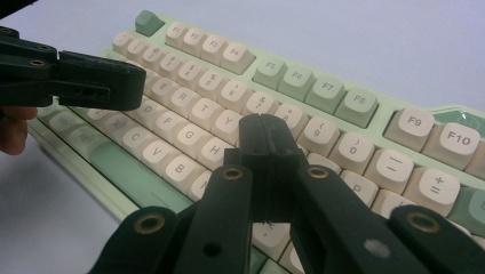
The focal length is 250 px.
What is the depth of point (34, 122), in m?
0.173
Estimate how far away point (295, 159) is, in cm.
7.7
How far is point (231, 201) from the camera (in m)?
0.061
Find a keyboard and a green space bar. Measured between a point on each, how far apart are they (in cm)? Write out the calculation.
Keyboard: at (403, 150), depth ~ 12.5 cm
Green space bar: at (142, 185), depth ~ 13.3 cm
Gap across the image ~ 13.6 cm
Depth gap = 13.3 - 12.5 = 0.8 cm
Distance = sqrt(gap across the image**2 + depth gap**2) = sqrt(13.6**2 + 0.8**2) = 13.6 cm
